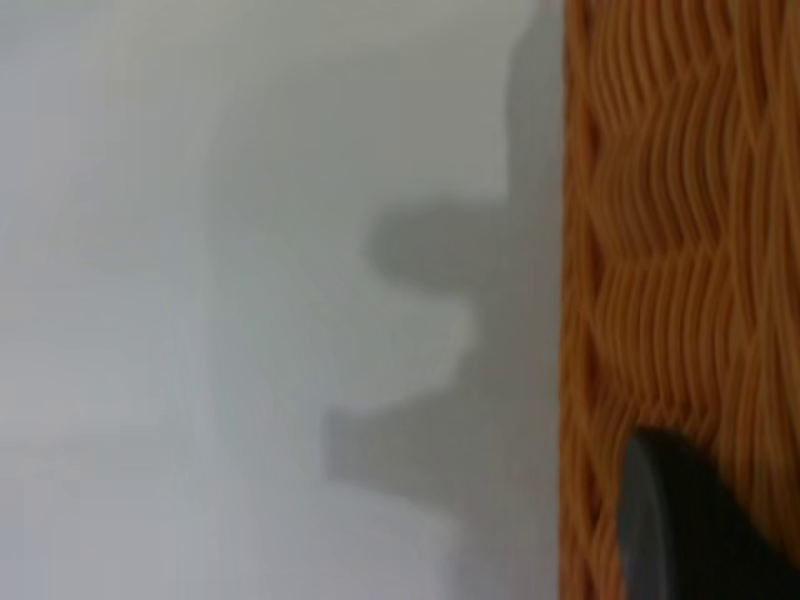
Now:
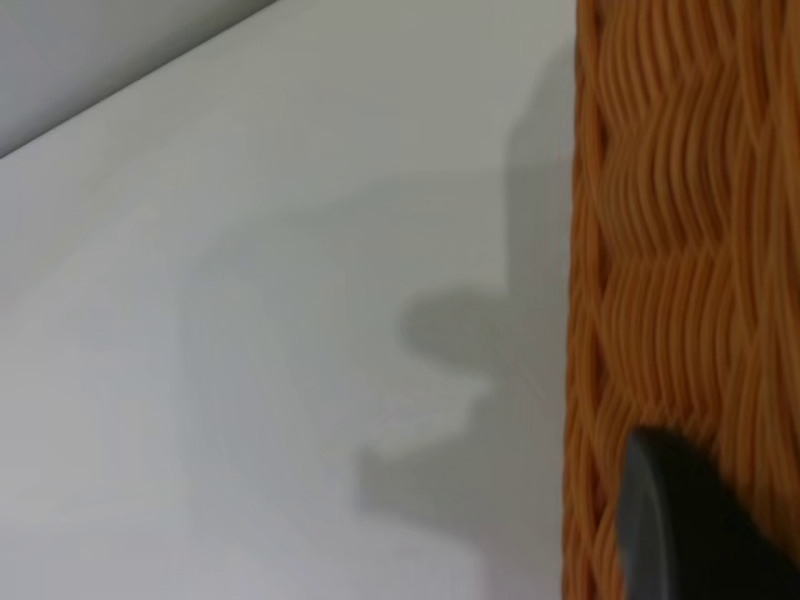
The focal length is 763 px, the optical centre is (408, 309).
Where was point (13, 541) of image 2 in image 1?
out of view
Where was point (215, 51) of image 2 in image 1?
out of view
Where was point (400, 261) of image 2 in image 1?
[344, 147]
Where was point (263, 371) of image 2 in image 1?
[175, 278]
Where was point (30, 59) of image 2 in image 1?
out of view
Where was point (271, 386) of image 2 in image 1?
[186, 296]
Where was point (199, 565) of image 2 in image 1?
[99, 503]
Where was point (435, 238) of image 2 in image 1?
[388, 119]
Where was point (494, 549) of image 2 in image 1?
[446, 491]
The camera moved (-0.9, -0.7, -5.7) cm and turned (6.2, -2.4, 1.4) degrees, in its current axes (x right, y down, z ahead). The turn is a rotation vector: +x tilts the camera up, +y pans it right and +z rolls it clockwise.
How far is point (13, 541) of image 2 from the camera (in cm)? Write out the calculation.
In image 1: out of view, so can't triangulate
Estimated depth ≈ 35.7 cm
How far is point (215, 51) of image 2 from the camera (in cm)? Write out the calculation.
In image 1: out of view, so can't triangulate
Estimated depth ≈ 37.9 cm
